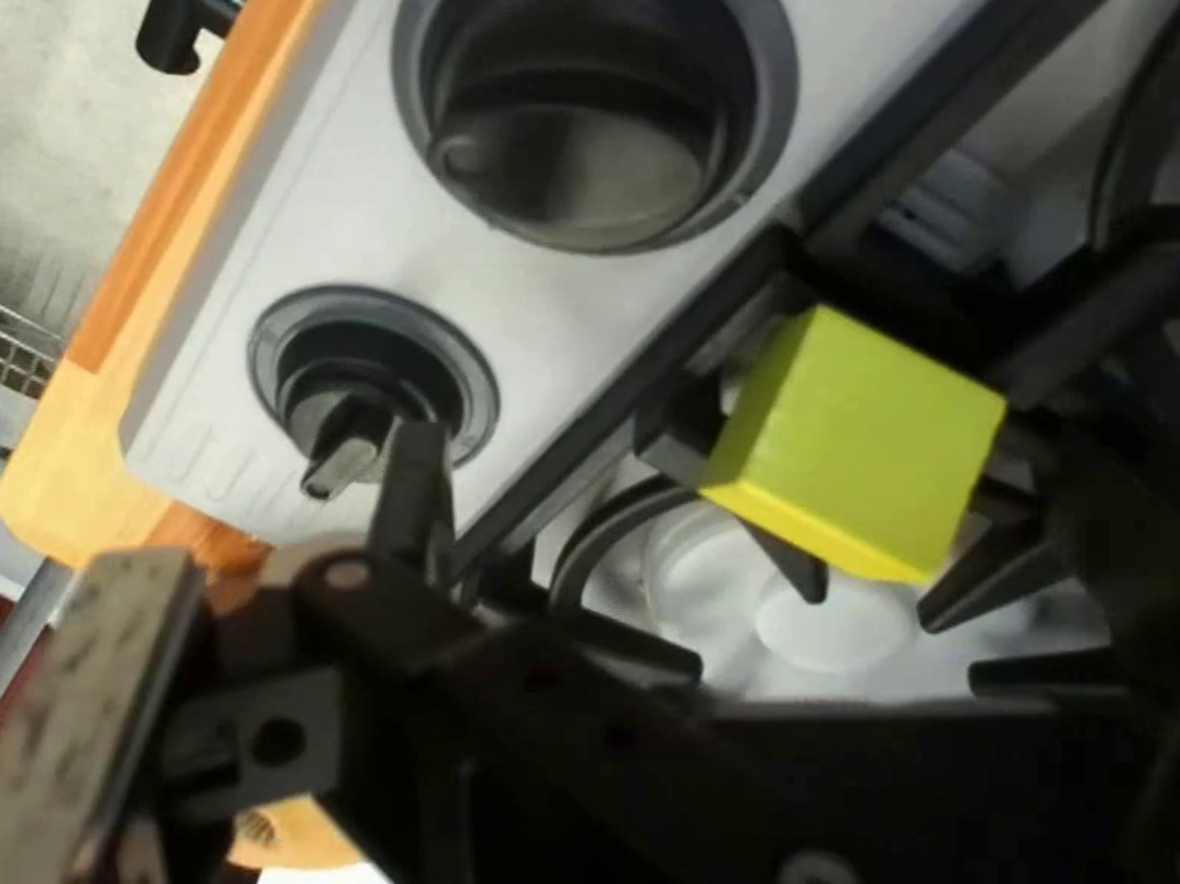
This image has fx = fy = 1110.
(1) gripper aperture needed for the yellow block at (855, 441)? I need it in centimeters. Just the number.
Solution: 3.5
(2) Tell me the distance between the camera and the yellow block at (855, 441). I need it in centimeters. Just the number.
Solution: 15.1
